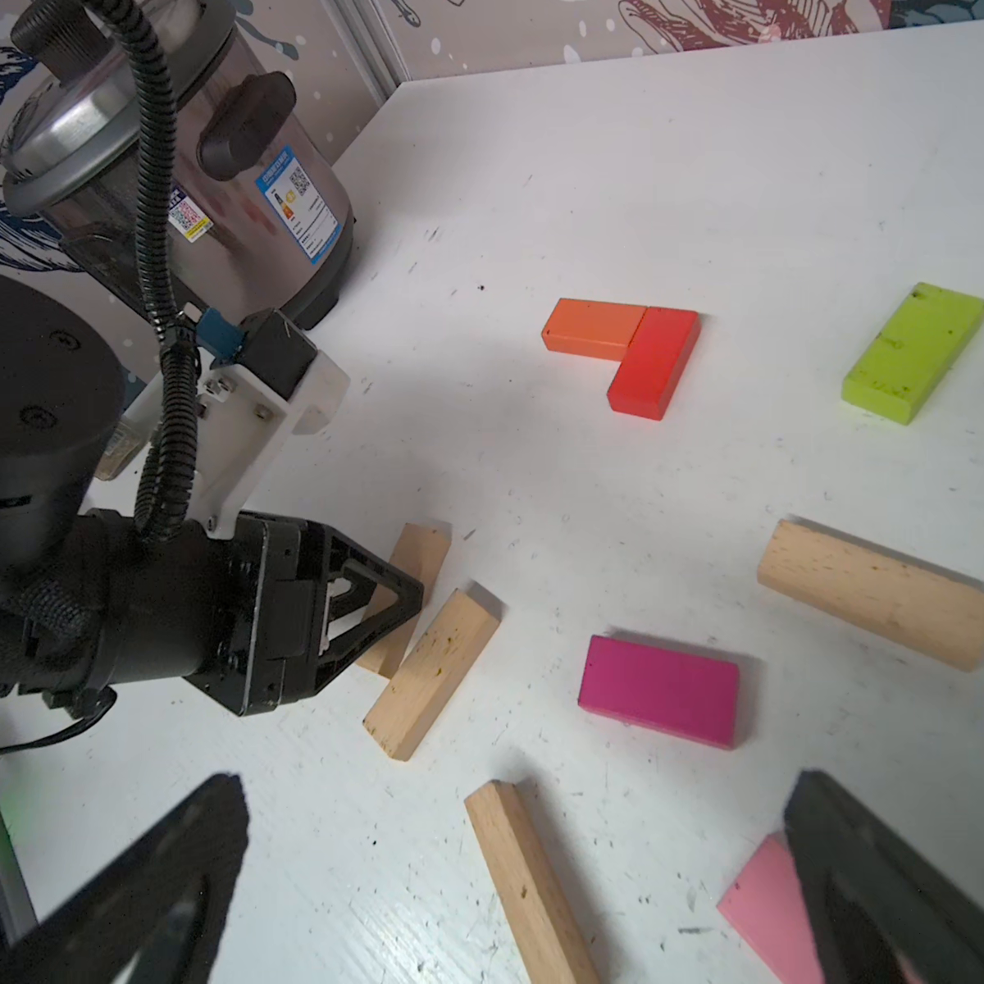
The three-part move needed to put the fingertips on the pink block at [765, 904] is 7.9 cm right, 10.5 cm down and 4.2 cm forward.
